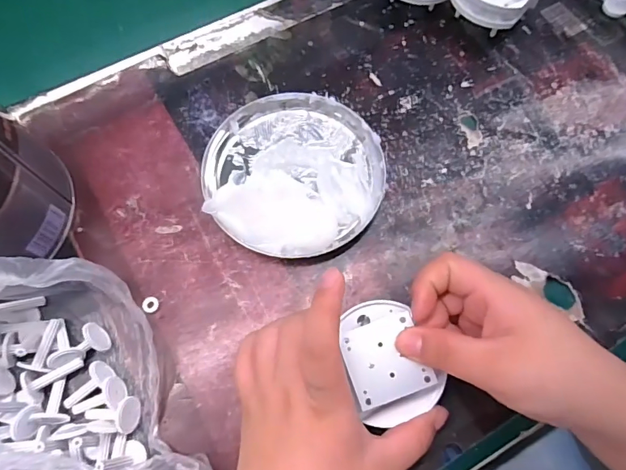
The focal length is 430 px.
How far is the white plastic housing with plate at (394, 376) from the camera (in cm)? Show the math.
Edge pixels: (370, 300), (408, 421)
Physical size ≈ 7.2 cm
Apparent size = √((408 - 370)² + (421 - 300)²) = 127 px
Distance = focal length × physical size / apparent size = 430 × 7.2 / 127 = 24.4 cm
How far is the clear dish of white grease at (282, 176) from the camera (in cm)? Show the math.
Edge pixels: (201, 175), (386, 175)
Physical size ≈ 13.3 cm
Apparent size = 386 - 201 = 185 px
Distance = focal length × physical size / apparent size = 430 × 13.3 / 185 = 30.9 cm
